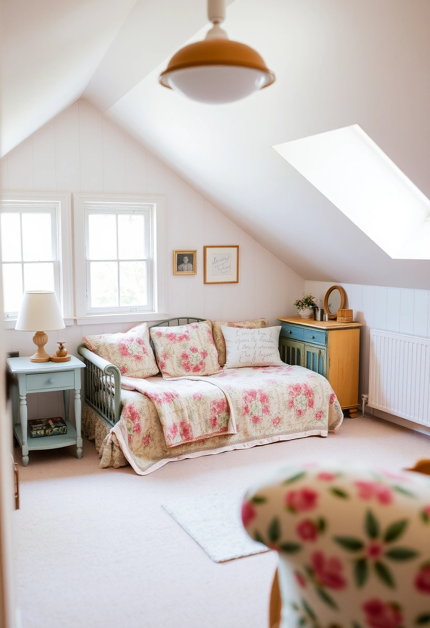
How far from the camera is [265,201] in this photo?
4293mm

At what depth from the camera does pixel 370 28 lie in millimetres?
2217

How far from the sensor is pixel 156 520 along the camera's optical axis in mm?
3027

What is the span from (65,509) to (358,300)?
2949mm

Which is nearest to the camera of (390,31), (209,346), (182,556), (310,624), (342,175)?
(310,624)

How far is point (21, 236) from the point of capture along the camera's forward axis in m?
4.37

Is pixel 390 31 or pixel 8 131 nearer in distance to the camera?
pixel 390 31

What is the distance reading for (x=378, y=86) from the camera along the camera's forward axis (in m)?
2.53

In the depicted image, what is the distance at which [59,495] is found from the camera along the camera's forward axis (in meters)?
3.32

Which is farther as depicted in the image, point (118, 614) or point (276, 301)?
point (276, 301)

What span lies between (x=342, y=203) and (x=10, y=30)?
2.71 m

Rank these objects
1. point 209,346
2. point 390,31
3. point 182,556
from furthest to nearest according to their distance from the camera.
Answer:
1. point 209,346
2. point 182,556
3. point 390,31

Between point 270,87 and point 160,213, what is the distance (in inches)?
77.7

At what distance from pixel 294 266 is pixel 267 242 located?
40cm

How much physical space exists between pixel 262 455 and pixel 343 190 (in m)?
1.92

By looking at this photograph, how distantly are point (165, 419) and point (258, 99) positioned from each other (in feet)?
6.79

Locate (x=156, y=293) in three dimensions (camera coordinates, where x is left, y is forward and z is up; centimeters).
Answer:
(50, 483, 18)

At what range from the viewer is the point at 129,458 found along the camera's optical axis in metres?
3.65

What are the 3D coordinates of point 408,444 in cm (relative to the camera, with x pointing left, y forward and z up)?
(-144, 416, -97)

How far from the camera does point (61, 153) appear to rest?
4371 mm

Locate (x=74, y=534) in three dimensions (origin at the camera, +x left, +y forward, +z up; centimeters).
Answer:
(72, 288, -113)

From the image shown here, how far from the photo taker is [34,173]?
4.30 m
